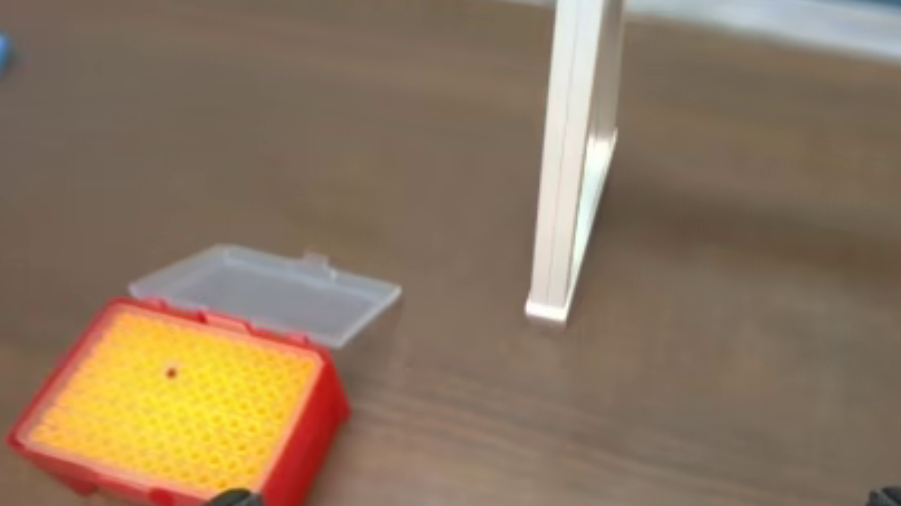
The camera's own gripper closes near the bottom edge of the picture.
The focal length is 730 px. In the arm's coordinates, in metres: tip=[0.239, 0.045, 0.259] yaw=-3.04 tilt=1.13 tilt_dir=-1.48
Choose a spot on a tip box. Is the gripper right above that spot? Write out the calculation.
Tip box: pixel (188, 404)
Where the gripper would land: below the image
Error right in the image: about -0.172 m
Error up in the image: about 0.117 m
Image right, in the arm's axes = (cos(yaw), sin(yaw)) = (cos(-3.04), sin(-3.04)) = (-0.995, -0.101)
Image up, in the arm's axes = (-sin(yaw), cos(yaw)) = (0.101, -0.995)
Move = error right * image right + error up * image up = -0.172 * (-0.995, -0.101) + 0.117 * (0.101, -0.995) = (0.183, -0.099) m
Goal = tip + move = (0.239, 0.045) + (0.183, -0.099) = (0.422, -0.054) m
Length of the move = sqrt(0.183^2 + (-0.099)^2) = 0.208 m
Lined up (within 0.02 m)? 0.208 >= 0.02, so no
